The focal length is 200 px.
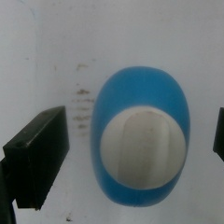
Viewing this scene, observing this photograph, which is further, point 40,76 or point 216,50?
point 40,76

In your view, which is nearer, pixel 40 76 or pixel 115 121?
pixel 115 121

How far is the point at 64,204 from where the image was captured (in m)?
0.28

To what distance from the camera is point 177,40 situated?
246mm

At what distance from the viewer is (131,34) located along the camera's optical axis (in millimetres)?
251

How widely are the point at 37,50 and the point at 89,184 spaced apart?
0.620 ft

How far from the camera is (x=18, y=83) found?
0.27 m

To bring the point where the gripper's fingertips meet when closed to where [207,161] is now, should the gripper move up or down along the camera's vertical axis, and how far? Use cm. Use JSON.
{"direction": "down", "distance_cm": 5.7}

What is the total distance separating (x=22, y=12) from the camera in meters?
0.26

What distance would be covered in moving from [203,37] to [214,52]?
0.076ft

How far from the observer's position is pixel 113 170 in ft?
0.25

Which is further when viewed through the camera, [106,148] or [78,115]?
[78,115]

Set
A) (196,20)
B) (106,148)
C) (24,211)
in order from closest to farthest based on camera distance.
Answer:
(106,148)
(196,20)
(24,211)

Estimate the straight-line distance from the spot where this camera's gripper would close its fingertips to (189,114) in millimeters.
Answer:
165

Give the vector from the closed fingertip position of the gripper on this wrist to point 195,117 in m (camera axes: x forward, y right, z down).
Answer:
(0.141, 0.092, -0.001)

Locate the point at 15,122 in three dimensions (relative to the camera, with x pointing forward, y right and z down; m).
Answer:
(0.278, -0.130, 0.014)

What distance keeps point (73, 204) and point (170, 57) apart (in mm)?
236

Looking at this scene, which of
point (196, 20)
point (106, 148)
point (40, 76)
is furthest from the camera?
point (40, 76)

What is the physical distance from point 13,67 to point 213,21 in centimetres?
25.9

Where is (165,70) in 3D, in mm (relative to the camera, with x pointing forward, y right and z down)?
(251, 67, -52)

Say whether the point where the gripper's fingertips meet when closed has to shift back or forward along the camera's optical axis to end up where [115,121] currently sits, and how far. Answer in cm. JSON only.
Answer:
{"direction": "back", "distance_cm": 3.8}

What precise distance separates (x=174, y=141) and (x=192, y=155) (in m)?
0.21

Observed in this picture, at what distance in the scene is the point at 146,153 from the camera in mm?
71

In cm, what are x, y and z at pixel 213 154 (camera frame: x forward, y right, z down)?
(25.7, 13.2, 5.5)

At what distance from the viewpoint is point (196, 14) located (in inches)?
9.49

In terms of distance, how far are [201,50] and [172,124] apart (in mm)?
211

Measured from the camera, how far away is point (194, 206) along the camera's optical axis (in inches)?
10.50
